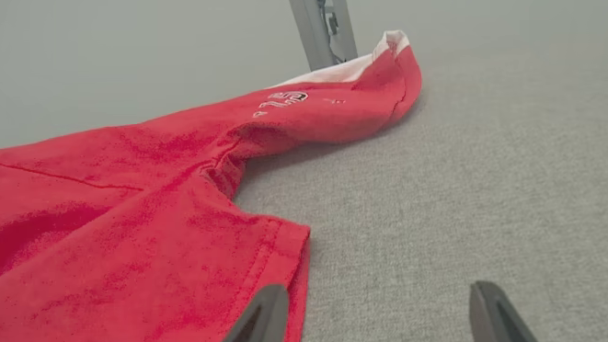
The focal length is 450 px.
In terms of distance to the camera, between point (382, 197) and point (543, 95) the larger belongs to point (543, 95).
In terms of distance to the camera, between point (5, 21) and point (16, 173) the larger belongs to point (5, 21).
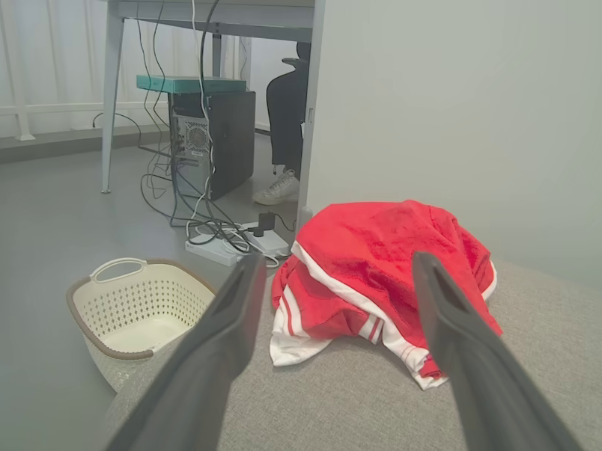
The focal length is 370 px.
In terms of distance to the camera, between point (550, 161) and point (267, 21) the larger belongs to point (267, 21).
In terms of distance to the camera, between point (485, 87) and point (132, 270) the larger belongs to point (132, 270).
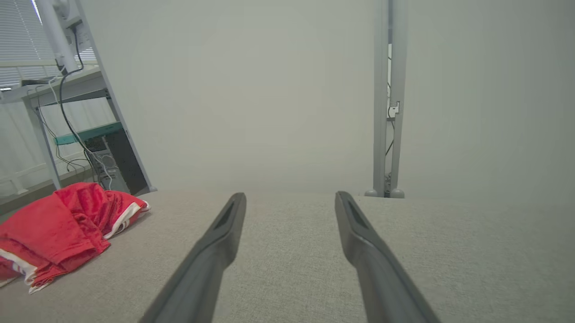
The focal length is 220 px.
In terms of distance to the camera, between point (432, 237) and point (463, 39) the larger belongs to point (463, 39).
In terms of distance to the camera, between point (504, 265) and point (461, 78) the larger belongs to point (461, 78).
